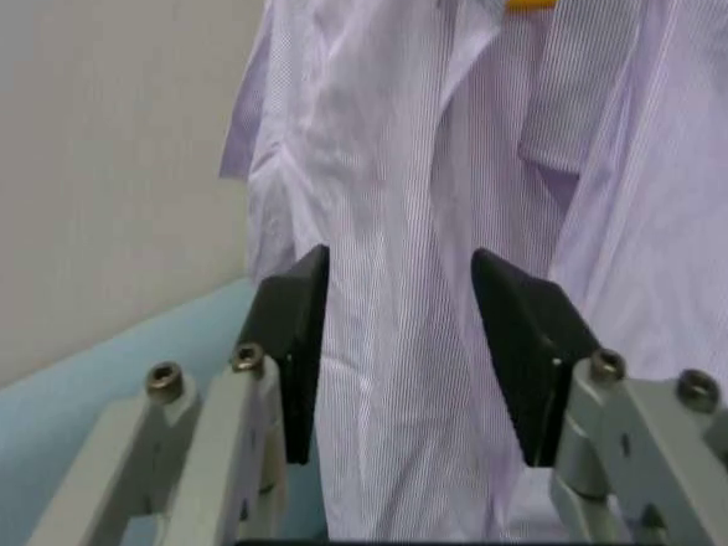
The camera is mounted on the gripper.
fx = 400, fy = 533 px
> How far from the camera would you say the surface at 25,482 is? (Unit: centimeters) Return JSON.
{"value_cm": 47}
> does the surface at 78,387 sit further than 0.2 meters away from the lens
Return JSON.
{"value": true}
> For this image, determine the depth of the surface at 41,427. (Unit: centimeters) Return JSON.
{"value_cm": 48}
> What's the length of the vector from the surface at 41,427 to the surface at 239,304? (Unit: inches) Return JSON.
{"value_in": 11}
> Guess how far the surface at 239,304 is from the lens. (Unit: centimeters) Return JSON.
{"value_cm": 66}
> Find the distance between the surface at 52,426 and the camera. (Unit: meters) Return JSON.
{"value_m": 0.49}
